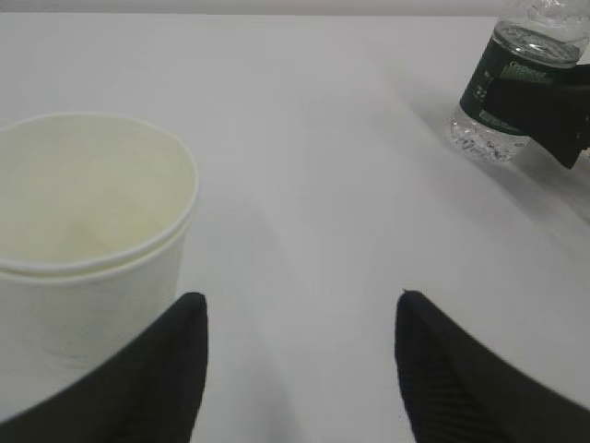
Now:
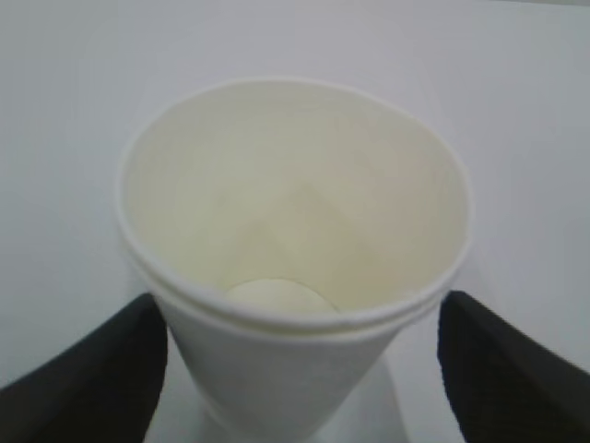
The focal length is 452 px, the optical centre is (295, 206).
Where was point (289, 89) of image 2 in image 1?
[80, 122]
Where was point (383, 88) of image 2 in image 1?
[201, 102]
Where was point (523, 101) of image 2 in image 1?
[314, 103]
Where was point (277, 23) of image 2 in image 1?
[103, 49]
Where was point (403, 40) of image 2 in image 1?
[219, 58]
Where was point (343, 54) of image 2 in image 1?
[166, 75]
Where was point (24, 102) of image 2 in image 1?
out of view
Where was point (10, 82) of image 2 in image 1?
out of view
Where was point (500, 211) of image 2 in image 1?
[288, 191]
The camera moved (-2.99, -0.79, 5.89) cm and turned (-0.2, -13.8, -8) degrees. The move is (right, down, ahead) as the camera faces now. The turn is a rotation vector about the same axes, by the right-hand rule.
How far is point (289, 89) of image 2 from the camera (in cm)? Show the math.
In image 1: (80, 122)
Lens distortion: small
Corrected for the turn = (80, 122) rotated by (0.2, 13.8, 8) degrees = (214, 107)
Disparity in x = 214 - 289 = -75 px
Pixels from centre = 214 - 295 = -81 px
Depth = (focal length * move right - pixels from centre * move ahead) / disparity = (452 * (-2.99) - (-81) * 5.89) / (-75) = (-1351.48 - (-477.09)) / (-75) = -874.39 / (-75) = 11.7 cm
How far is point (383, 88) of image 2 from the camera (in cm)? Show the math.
In image 1: (201, 102)
Lens distortion: small
Corrected for the turn = (201, 102) rotated by (0.2, 13.8, 8) degrees = (326, 98)
Disparity in x = 326 - 383 = -57 px
Pixels from centre = 326 - 295 = 31 px
Depth = (focal length * move right - pixels from centre * move ahead) / disparity = (452 * (-2.99) - 31 * 5.89) / (-57) = (-1351.48 - 182.59) / (-57) = -1534.07 / (-57) = 26.9 cm
